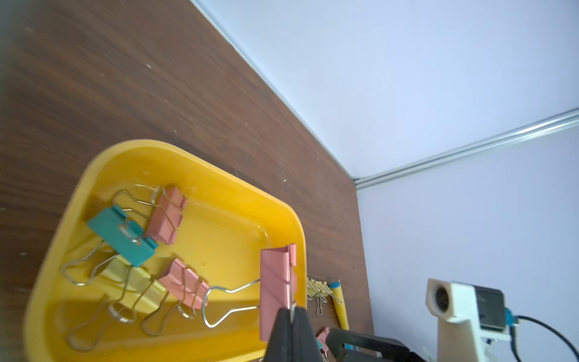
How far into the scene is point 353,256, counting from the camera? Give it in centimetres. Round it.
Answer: Around 62 cm.
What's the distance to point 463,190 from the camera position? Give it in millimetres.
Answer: About 610 mm.
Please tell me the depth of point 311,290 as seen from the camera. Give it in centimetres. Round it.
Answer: Approximately 39 cm.
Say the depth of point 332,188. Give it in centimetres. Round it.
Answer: 61 cm or so.
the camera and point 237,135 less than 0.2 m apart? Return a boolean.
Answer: False
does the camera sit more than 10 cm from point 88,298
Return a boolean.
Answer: True
